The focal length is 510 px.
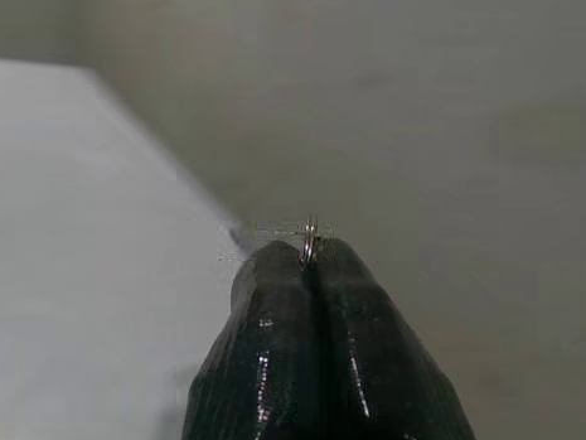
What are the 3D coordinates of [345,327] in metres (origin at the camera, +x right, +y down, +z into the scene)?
(0.007, 0.014, 0.069)

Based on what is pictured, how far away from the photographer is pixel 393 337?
67 millimetres

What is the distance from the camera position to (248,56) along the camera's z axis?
804mm

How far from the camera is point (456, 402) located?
6.5cm

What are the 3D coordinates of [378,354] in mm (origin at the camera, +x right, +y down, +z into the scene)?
(11, 17, 64)

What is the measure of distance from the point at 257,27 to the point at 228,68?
77mm

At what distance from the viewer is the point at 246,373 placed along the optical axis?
5.9 cm

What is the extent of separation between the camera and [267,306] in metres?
0.07

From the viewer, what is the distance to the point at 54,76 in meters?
0.77

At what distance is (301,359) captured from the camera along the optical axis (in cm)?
6.3

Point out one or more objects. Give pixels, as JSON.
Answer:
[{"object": "small metal ring", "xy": [309, 235]}]

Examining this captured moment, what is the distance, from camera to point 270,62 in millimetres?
795
